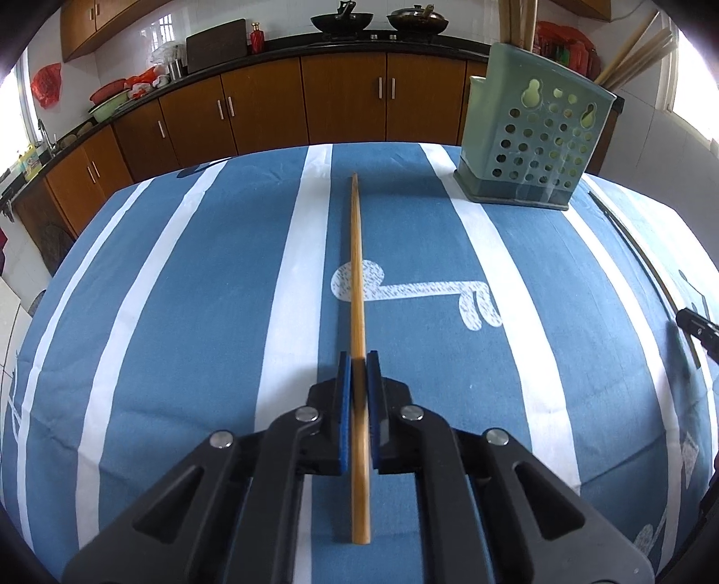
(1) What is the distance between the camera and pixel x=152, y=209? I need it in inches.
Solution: 9.3in.
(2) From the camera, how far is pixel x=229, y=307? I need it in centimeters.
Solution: 15.4cm.
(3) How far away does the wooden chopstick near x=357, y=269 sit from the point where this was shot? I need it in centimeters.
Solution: 16.2cm.
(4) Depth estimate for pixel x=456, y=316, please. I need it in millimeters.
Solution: 148mm.
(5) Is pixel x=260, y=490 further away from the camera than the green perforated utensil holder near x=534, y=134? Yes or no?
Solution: No.
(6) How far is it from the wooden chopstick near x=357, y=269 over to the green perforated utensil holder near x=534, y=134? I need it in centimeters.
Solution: 18.4cm.
